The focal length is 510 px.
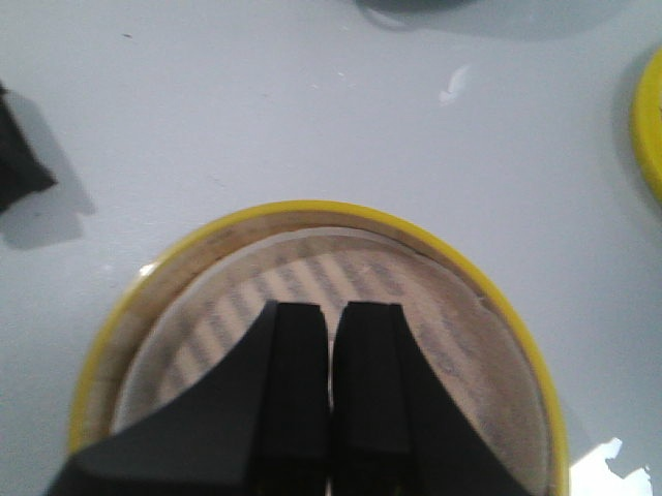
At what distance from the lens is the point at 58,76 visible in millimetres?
455

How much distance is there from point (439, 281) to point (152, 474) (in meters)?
0.222

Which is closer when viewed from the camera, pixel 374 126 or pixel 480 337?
pixel 480 337

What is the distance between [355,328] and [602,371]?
0.307m

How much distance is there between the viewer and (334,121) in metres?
0.426

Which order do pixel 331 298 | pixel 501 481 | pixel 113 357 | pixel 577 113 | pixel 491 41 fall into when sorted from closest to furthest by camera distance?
pixel 501 481
pixel 113 357
pixel 331 298
pixel 577 113
pixel 491 41

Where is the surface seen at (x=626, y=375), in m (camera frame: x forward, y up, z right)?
(0.342, -0.101, 0.197)

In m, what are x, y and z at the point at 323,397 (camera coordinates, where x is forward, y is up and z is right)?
(0.084, -0.028, -0.001)

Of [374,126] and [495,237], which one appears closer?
[495,237]

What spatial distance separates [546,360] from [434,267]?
0.457 ft

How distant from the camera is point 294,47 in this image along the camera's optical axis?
45.6cm

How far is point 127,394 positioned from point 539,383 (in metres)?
0.199

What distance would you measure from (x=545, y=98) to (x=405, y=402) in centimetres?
40.3

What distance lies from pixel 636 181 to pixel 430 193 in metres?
0.157

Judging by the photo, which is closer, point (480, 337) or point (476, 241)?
point (480, 337)

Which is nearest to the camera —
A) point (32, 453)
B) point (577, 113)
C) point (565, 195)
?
point (32, 453)

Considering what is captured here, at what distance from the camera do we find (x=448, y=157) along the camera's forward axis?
0.409m

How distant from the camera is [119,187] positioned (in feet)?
1.351

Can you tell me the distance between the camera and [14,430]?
13.70 inches

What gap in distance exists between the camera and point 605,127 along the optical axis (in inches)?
16.19

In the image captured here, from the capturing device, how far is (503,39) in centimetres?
44.8

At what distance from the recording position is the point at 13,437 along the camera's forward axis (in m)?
0.346

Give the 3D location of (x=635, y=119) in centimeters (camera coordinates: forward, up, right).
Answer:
(39.1, 8.1, 23.2)
